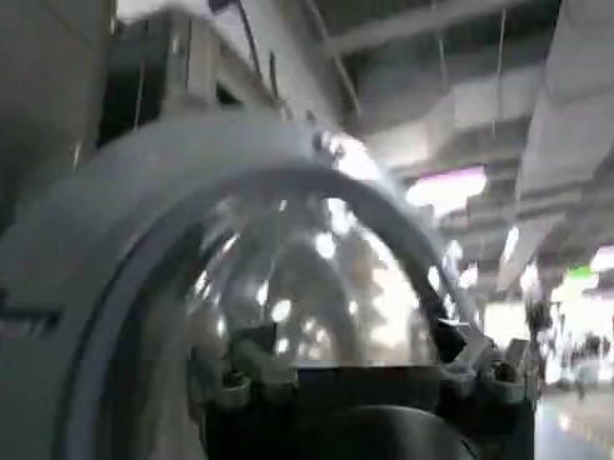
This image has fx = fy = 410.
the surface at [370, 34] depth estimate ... 4.1 metres
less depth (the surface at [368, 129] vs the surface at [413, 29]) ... the surface at [413, 29]
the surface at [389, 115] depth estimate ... 5.1 metres
